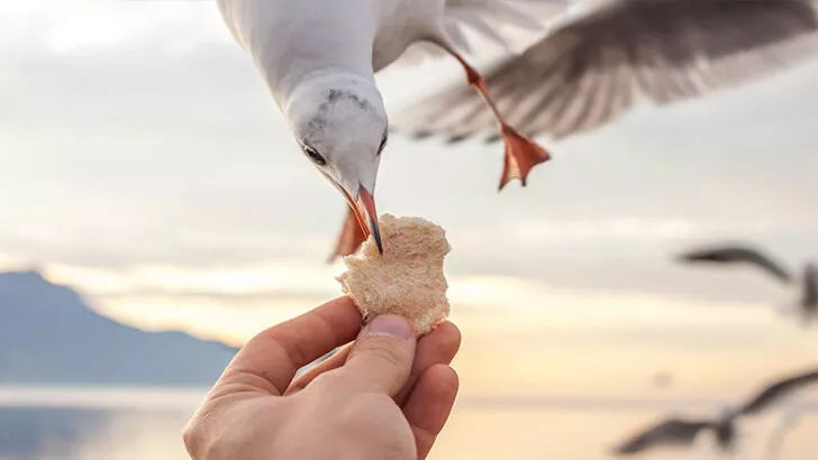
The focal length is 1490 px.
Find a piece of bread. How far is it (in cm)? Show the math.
Location: (401, 273)
Edges: (397, 313), (407, 218)
Size in pixels = sqrt((407 - 397)**2 + (313 - 218)**2) = 96 px
True size ~ 4.8 cm
Distance = focal length * true size / size in pixels = 1490 * 4.8 / 96 = 74.5 cm
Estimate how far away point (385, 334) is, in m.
0.699
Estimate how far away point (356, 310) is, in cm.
73.6
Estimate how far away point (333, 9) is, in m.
1.002
